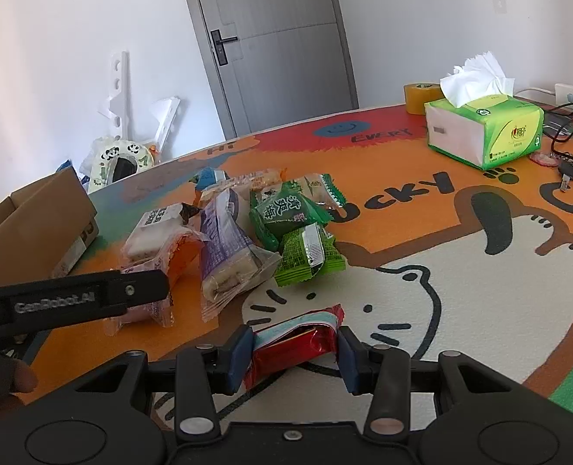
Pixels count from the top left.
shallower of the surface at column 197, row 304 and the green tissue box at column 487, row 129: the surface at column 197, row 304
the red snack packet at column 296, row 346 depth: 0.13 m
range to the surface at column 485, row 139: 0.28 m
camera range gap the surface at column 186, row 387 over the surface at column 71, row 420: 0.02 m
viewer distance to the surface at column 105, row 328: 0.22 m
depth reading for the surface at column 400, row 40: 1.18 m
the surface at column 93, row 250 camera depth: 0.35 m
